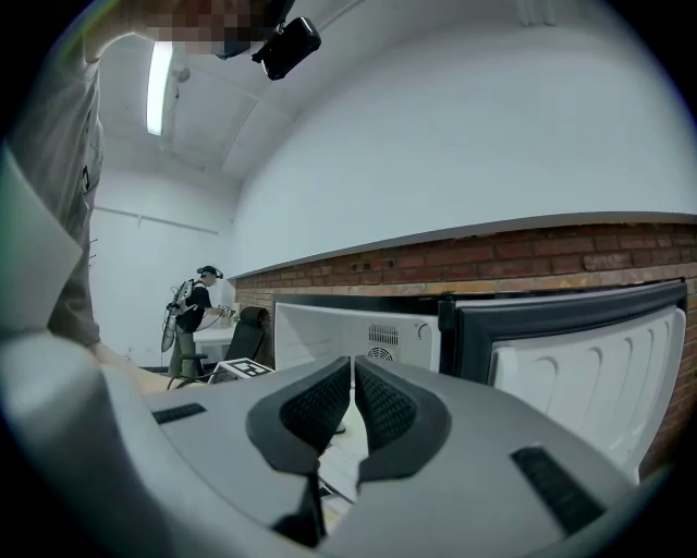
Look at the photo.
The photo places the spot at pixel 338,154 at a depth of 752 mm.
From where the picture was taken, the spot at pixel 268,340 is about 1303 mm away.
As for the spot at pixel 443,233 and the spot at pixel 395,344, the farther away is the spot at pixel 443,233.
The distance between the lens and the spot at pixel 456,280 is 490 mm.
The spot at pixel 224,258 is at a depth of 2223 mm.
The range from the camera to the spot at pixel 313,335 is 454 mm.
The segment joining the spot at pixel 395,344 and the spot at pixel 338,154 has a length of 920 mm.
